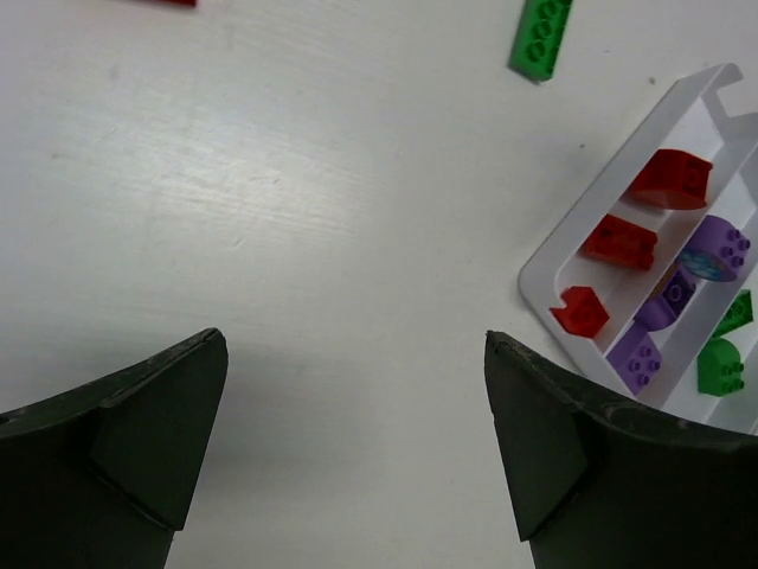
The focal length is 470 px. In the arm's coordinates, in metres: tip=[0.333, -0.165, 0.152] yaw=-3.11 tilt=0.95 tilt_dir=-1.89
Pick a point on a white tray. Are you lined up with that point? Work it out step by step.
White tray: pixel (730, 147)
Going straight down, the gripper lands at: (261, 313)
Offset right in the picture ≈ 0.414 m
Offset up in the picture ≈ 0.138 m
Picture right, in the arm's axes = (cos(yaw), sin(yaw)) = (cos(-3.11), sin(-3.11)) = (-1.000, -0.032)
Picture up, in the arm's axes = (-sin(yaw), cos(yaw)) = (0.032, -1.000)
Move = offset right × picture right + offset up × picture up = 0.414 × (-1.000, -0.032) + 0.138 × (0.032, -1.000) = (-0.410, -0.151) m
Goal = tip + move = (0.333, -0.165) + (-0.410, -0.151) = (-0.077, -0.316) m
Distance to move = √((-0.410)² + (-0.151)²) = 0.437 m
Lined up (within 0.02 m)? 0.437 ≥ 0.02, so no
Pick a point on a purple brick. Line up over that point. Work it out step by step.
Purple brick: pixel (714, 254)
Going straight down, the gripper lands at: (261, 313)
Offset right in the picture ≈ 0.351 m
Offset up in the picture ≈ 0.040 m
Picture right, in the arm's axes = (cos(yaw), sin(yaw)) = (cos(-3.11), sin(-3.11)) = (-1.000, -0.032)
Picture up, in the arm's axes = (-sin(yaw), cos(yaw)) = (0.032, -1.000)
Move = offset right × picture right + offset up × picture up = 0.351 × (-1.000, -0.032) + 0.040 × (0.032, -1.000) = (-0.350, -0.051) m
Goal = tip + move = (0.333, -0.165) + (-0.350, -0.051) = (-0.017, -0.216) m
Distance to move = √((-0.350)² + (-0.051)²) = 0.354 m
Already lined up (within 0.02 m)? 0.354 ≥ 0.02, so no
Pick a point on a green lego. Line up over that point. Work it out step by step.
Green lego: pixel (530, 65)
Going straight down, the gripper lands at: (261, 313)
Offset right in the picture ≈ 0.183 m
Offset up in the picture ≈ 0.170 m
Picture right, in the arm's axes = (cos(yaw), sin(yaw)) = (cos(-3.11), sin(-3.11)) = (-1.000, -0.032)
Picture up, in the arm's axes = (-sin(yaw), cos(yaw)) = (0.032, -1.000)
Move = offset right × picture right + offset up × picture up = 0.183 × (-1.000, -0.032) + 0.170 × (0.032, -1.000) = (-0.178, -0.176) m
Goal = tip + move = (0.333, -0.165) + (-0.178, -0.176) = (0.155, -0.341) m
Distance to move = √((-0.178)² + (-0.176)²) = 0.250 m
Already lined up (within 0.02 m)? 0.250 ≥ 0.02, so no
